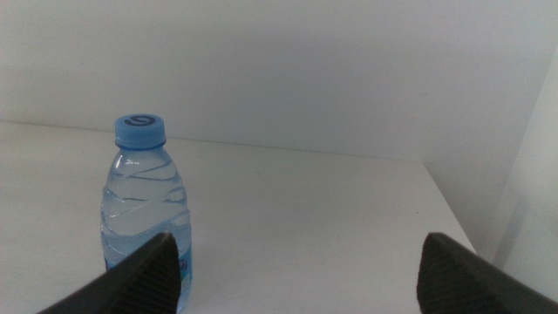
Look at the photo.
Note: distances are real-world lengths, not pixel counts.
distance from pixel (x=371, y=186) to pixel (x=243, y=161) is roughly 0.194m
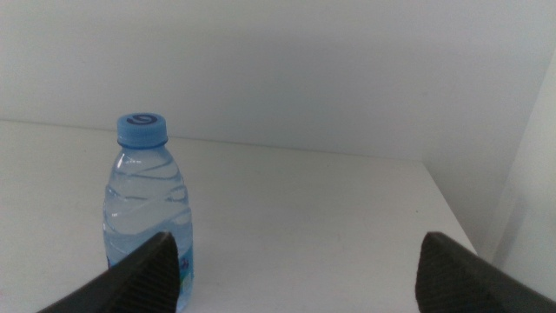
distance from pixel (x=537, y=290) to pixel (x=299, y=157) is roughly 0.390m
